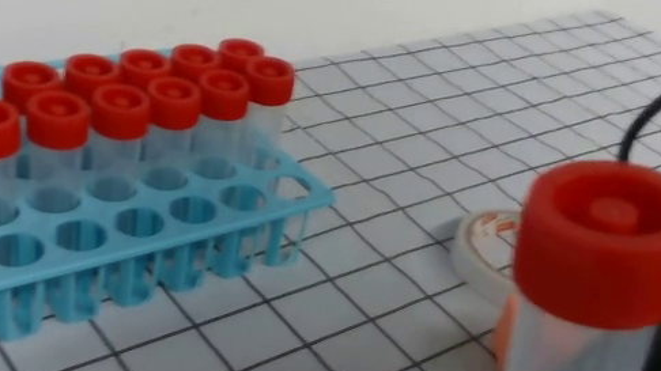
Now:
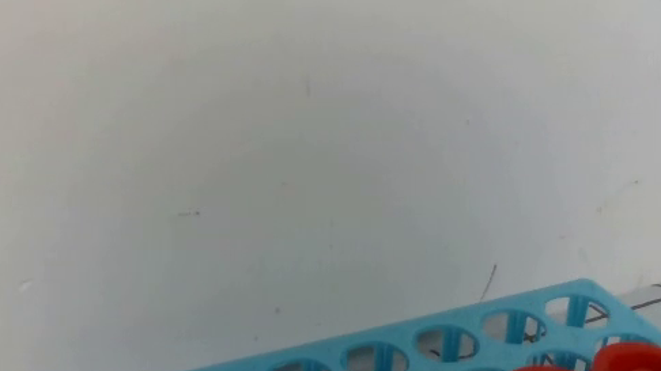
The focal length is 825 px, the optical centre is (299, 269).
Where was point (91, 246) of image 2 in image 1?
out of view
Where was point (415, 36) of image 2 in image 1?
out of view
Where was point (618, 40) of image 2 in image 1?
out of view
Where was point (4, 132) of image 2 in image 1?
out of view
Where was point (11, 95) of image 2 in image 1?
out of view
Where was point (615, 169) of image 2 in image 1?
out of view
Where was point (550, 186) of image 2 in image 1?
out of view
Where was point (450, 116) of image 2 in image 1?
out of view
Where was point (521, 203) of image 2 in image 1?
out of view
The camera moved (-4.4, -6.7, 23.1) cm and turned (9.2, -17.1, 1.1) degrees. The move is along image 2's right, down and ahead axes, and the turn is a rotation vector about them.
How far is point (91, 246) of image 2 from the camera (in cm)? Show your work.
In image 1: out of view, so can't triangulate
Depth by eye: about 31.6 cm
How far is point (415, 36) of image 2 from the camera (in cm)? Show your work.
In image 1: out of view, so can't triangulate
Depth by eye: about 33.2 cm
